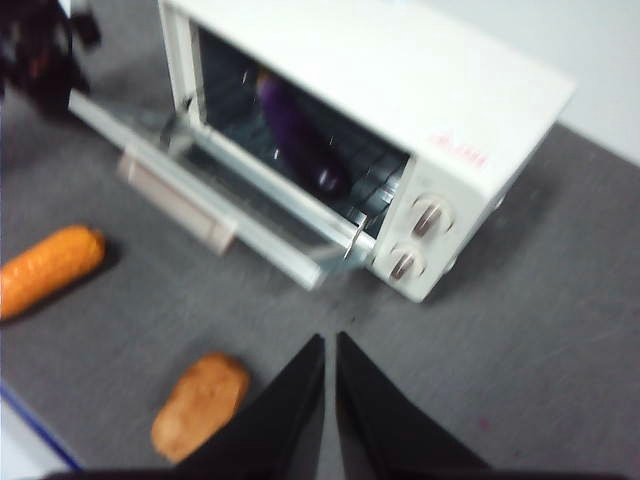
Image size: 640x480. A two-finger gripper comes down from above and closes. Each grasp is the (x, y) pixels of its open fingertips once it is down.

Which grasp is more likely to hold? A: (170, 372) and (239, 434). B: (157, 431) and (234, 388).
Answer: A

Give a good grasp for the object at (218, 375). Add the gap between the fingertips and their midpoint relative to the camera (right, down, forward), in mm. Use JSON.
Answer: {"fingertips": [[169, 378], [235, 435]], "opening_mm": 76, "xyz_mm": [-107, 143, 384]}

